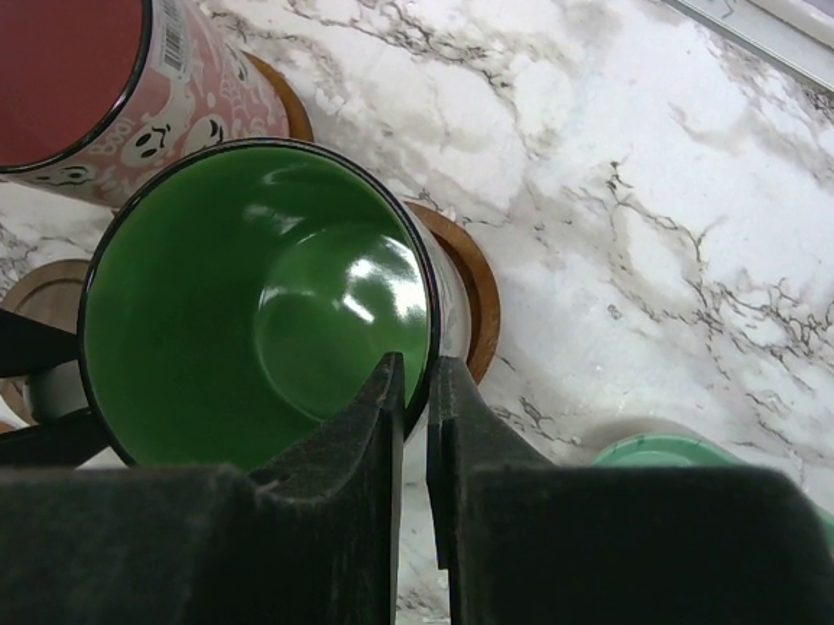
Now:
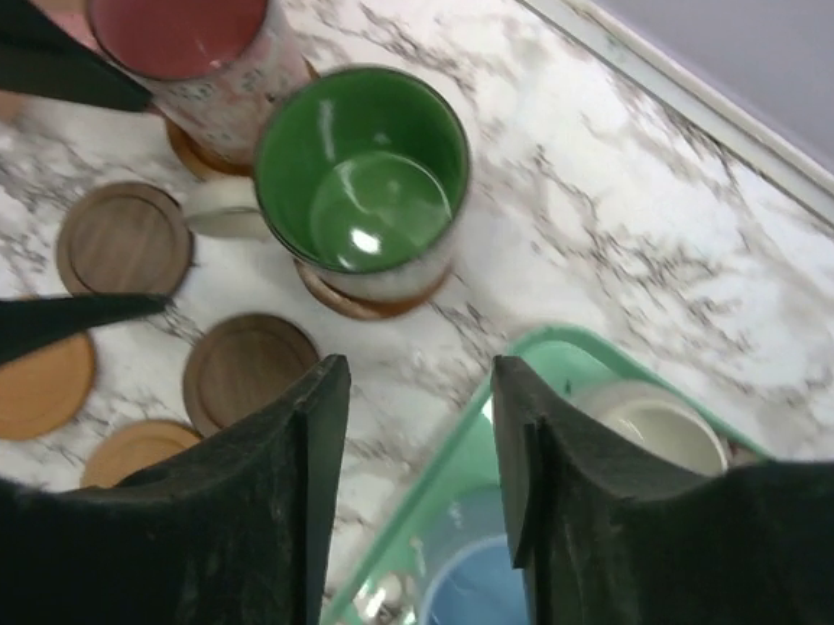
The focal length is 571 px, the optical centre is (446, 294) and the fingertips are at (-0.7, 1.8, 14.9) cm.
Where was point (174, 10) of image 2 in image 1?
[37, 46]
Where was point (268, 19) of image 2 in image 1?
[154, 50]
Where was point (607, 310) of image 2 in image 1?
[725, 398]
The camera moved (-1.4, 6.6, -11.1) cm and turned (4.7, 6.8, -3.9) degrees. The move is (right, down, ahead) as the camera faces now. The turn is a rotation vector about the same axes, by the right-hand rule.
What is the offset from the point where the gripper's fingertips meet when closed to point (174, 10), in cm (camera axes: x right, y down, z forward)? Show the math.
Same point in image 1: (37, 46)
Lens distortion: small
Without the rotation = (37, 46) rotated by (-4.7, -6.8, 3.9) degrees = (-40, 48)
Disparity in x = -40 - 174 = -214 px
Pixels from centre = -40 - 446 = -486 px
Depth = (focal length * move right - pixels from centre * move ahead) / disparity = (571 * (-1.4) - (-486) * (-11.1)) / (-214) = (-799.4 - 5394.6) / (-214) = -6194 / (-214) = 28.9 cm
Right of the camera ~ -14.0 cm
Down from the camera ~ -14.6 cm
Offset = (right, down, depth) - fingertips = (-14.0, -14.6, 28.9) - (-0.7, 1.8, 14.9) = (-13.3, -16.4, 14.0) cm
Between the fingers? no
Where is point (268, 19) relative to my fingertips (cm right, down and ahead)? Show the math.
Same point in image 1: (154, 50)
Lens distortion: small
Without the rotation = (154, 50) rotated by (-4.7, -6.8, 3.9) degrees = (91, 67)
Disparity in x = 91 - 268 = -177 px
Pixels from centre = 91 - 446 = -355 px
Depth = (focal length * move right - pixels from centre * move ahead) / disparity = (571 * (-1.4) - (-355) * (-11.1)) / (-177) = (-799.4 - 3940.5) / (-177) = -4739.9 / (-177) = 26.8 cm
Right of the camera ~ -8.5 cm
Down from the camera ~ -13.1 cm
Offset = (right, down, depth) - fingertips = (-8.5, -13.1, 26.8) - (-0.7, 1.8, 14.9) = (-7.8, -14.9, 11.9) cm
Between the fingers? no
